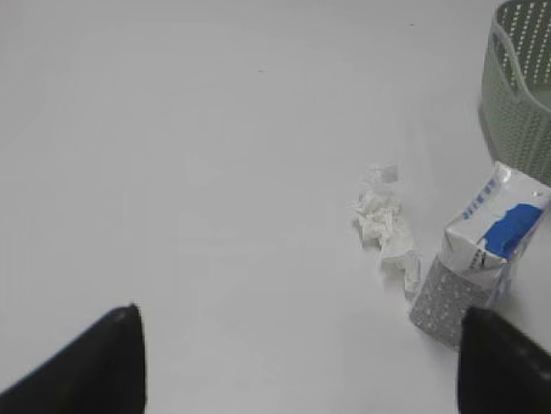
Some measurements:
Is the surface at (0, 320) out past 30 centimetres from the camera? Yes.
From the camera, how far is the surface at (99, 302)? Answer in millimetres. 409
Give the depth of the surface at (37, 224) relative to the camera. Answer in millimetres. 450
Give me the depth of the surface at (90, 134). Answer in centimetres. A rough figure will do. 51
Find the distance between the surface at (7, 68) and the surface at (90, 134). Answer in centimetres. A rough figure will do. 13
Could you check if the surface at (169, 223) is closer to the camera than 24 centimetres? No.
